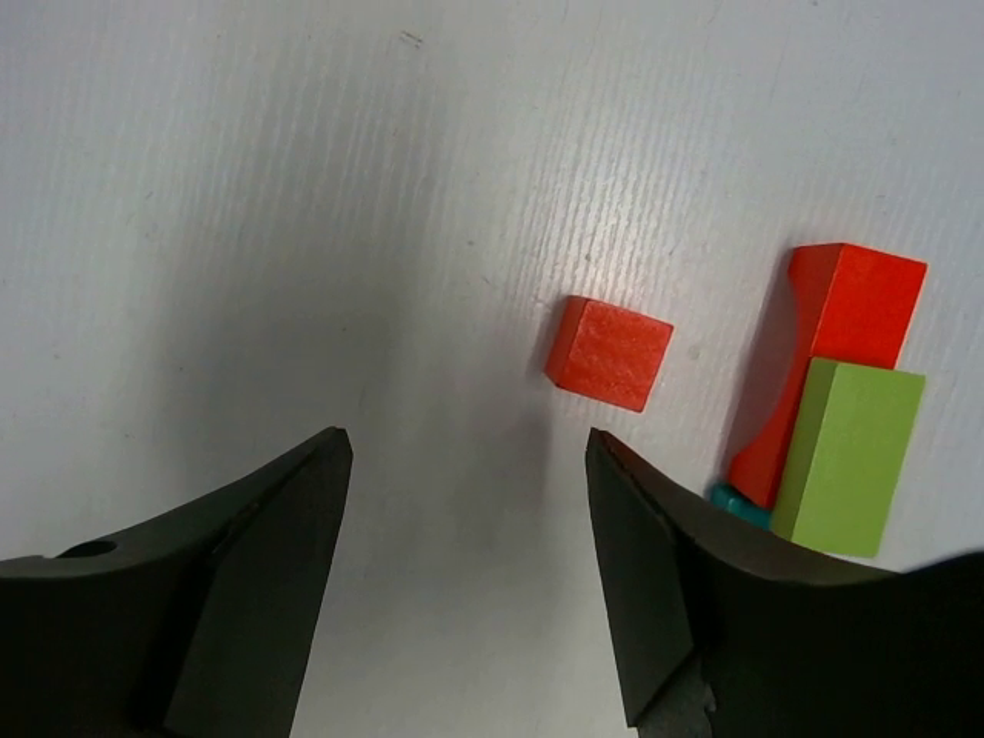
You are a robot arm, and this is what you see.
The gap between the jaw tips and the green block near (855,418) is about 9.8 centimetres.
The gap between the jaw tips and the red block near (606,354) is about 4.3 centimetres.
